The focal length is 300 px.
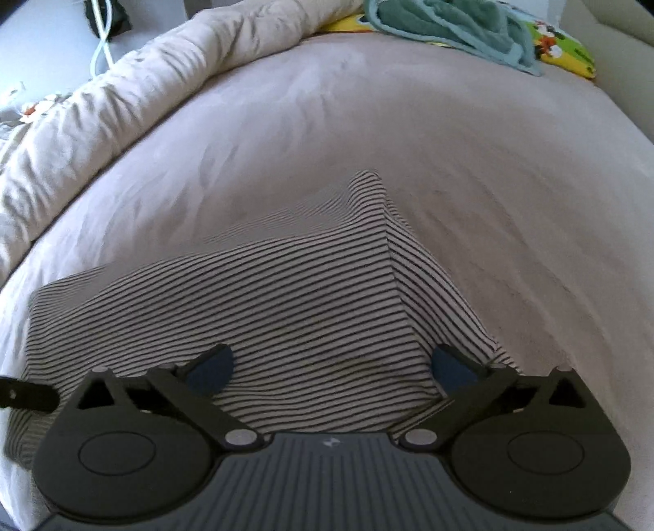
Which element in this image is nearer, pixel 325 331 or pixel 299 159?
pixel 325 331

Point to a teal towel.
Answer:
[457,29]

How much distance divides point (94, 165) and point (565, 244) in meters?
0.563

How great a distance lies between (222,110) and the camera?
0.397 meters

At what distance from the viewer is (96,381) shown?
0.069 m

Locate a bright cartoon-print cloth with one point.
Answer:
(563, 49)

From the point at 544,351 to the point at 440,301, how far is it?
0.099m

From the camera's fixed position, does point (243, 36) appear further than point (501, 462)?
Yes

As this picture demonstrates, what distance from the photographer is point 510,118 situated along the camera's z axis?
1.083 ft

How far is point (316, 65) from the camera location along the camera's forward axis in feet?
1.589

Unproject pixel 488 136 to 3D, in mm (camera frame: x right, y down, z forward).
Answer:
(188, -171, 300)

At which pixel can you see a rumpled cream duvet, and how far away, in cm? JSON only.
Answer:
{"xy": [122, 102], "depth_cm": 32.7}

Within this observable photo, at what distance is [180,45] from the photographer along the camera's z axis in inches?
15.66

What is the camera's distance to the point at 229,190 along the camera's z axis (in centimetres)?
27.5

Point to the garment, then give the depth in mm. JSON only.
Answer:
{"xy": [285, 302], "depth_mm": 134}

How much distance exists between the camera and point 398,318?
0.126 metres

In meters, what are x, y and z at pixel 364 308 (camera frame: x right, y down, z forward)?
(0.014, 0.012, 0.129)

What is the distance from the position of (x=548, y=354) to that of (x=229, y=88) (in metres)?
0.603

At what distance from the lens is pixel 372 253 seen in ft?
0.447

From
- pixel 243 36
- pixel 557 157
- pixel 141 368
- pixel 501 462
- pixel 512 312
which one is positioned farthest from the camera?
pixel 243 36
